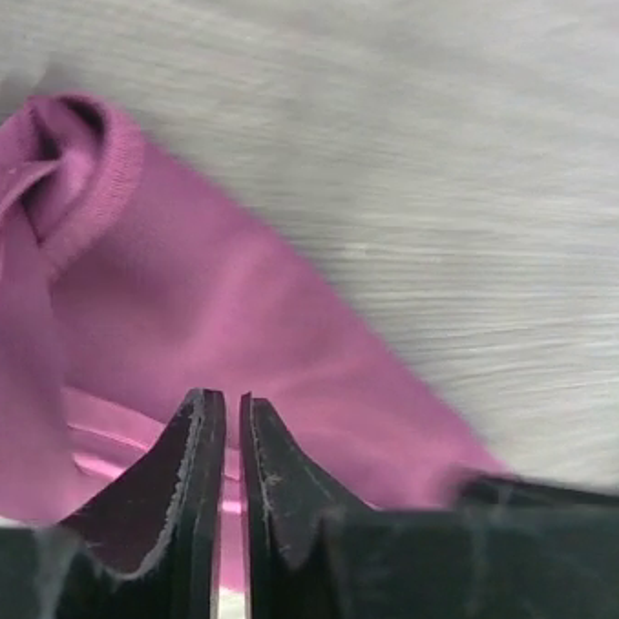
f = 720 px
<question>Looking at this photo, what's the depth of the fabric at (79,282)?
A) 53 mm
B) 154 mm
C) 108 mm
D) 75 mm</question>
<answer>B)</answer>
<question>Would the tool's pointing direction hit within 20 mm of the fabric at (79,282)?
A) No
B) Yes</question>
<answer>A)</answer>
